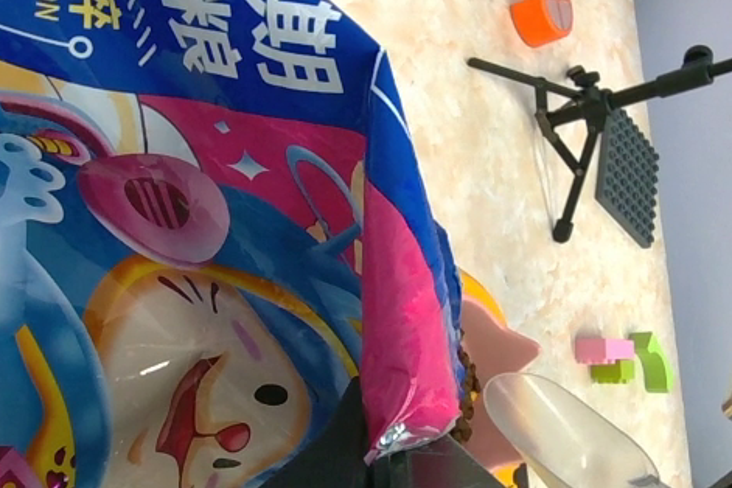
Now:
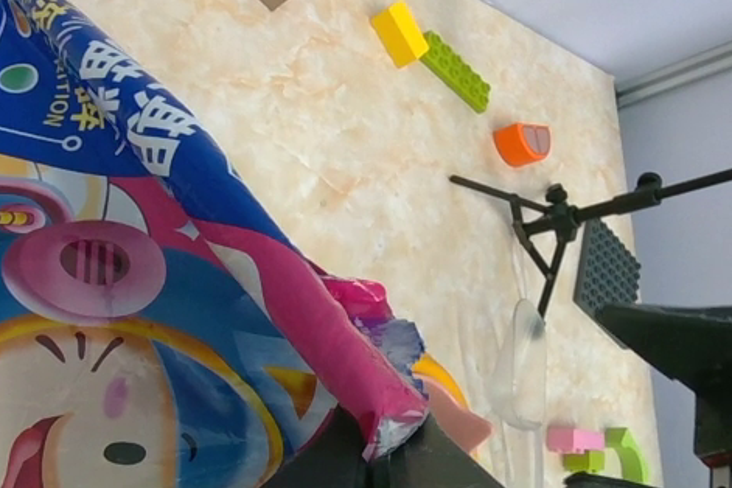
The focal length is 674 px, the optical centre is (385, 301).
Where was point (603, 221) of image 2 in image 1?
[624, 108]
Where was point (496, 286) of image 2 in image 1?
[520, 186]
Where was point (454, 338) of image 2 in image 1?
[482, 247]
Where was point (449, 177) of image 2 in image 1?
[468, 61]
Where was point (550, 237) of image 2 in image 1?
[580, 126]
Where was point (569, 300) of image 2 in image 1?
[591, 198]
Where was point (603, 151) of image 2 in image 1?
[619, 28]
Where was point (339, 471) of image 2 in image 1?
on the gripper
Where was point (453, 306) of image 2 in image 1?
[478, 211]
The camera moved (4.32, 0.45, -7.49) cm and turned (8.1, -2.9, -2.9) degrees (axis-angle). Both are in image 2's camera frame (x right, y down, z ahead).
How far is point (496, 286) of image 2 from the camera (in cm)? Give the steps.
Same point in image 1: (520, 186)
Lens distortion: small
With the camera's turn undone = (520, 186) rotated by (-8.1, 2.9, 2.9) degrees = (557, 289)
Shift in x = 557 − 496 = 61 px
Pixels from centre = 557 − 385 = 172 px
Depth = (focal length × move right − pixels from centre × move ahead) / shift = (674 × 4.32 − 172 × (-7.49)) / 61 = (2911.68 − (-1288.28)) / 61 = 4199.96 / 61 = 68.9 cm
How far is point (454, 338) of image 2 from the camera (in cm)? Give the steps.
Same point in image 1: (482, 247)
Lens distortion: small
With the camera's turn undone = (482, 247) rotated by (-8.1, 2.9, 2.9) degrees = (517, 348)
Shift in x = 517 − 454 = 63 px
Pixels from centre = 517 − 385 = 132 px
Depth = (focal length × move right − pixels from centre × move ahead) / shift = (674 × 4.32 − 132 × (-7.49)) / 63 = (2911.68 − (-988.68)) / 63 = 3900.36 / 63 = 61.9 cm
